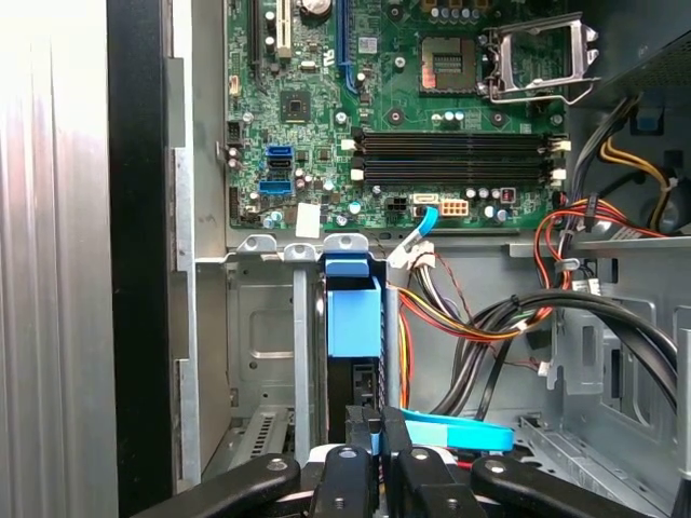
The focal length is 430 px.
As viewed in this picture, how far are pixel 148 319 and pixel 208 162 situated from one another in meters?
0.14

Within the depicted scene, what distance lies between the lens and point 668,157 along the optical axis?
328mm

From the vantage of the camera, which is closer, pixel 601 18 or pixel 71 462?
pixel 601 18

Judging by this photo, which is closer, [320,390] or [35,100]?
[320,390]

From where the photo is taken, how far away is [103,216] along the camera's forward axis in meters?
0.32

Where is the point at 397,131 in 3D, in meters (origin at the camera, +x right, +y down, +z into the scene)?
(0.038, -0.097, 0.309)

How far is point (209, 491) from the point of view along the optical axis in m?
0.10

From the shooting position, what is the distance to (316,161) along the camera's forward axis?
0.31 metres

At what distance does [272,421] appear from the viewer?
11.57 inches

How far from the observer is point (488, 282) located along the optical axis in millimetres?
327

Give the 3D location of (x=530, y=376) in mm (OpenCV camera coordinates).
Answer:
(144, 87, 331)

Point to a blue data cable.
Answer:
[459,435]

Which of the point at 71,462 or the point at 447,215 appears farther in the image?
the point at 71,462

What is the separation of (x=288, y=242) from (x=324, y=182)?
5.0cm

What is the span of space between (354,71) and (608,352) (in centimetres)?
28.5

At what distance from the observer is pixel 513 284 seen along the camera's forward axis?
32.8cm

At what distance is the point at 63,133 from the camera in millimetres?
318

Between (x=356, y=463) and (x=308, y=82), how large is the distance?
268 mm
